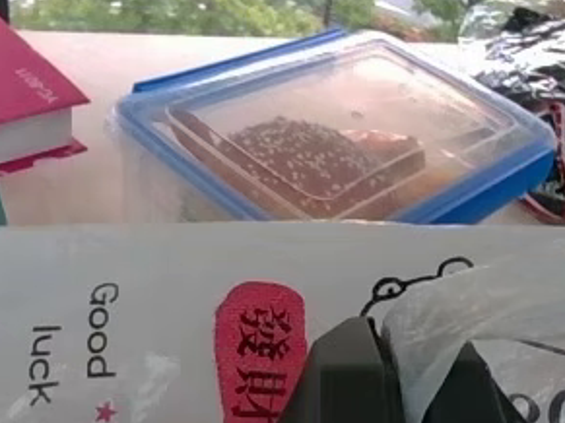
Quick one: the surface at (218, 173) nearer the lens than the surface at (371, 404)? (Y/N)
N.
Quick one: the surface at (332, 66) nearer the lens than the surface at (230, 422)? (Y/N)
N.
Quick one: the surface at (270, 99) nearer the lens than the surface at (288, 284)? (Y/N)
N.
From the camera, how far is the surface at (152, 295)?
About 11.6 cm.
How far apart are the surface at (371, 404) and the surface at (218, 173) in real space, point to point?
About 23.8 cm.
